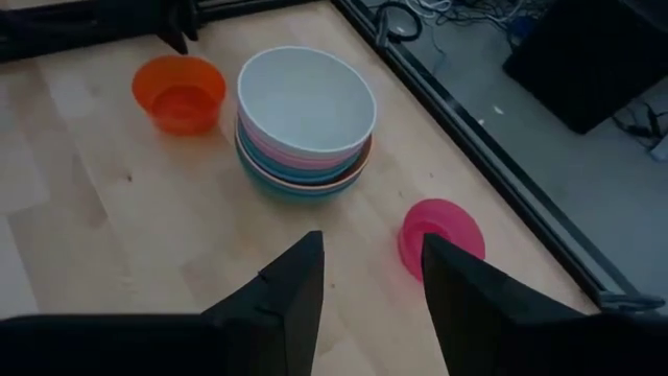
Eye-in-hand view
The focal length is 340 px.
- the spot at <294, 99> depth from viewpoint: 39.3 centimeters
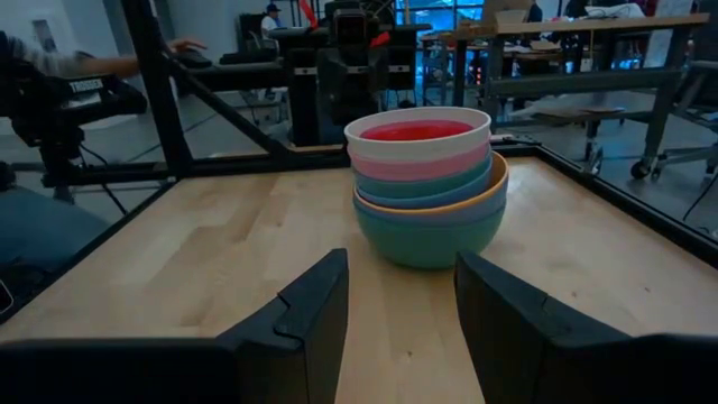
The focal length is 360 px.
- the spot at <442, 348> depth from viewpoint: 29.8 centimeters
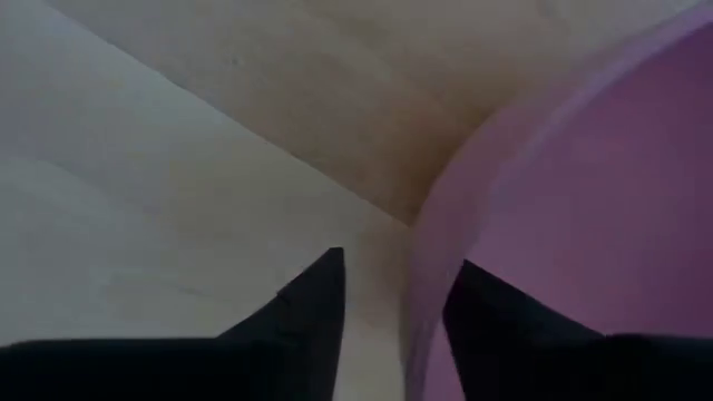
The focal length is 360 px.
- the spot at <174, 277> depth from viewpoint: 13.6 centimeters
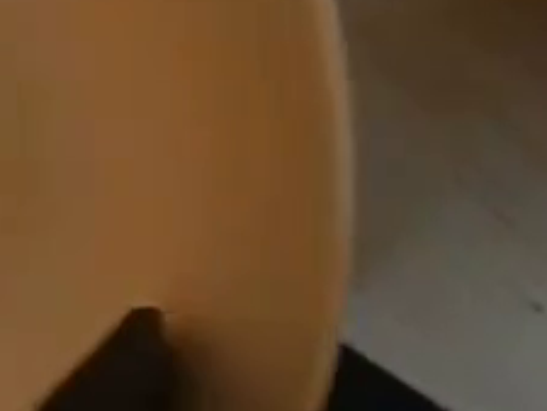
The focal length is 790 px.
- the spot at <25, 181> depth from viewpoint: 13.0 centimeters
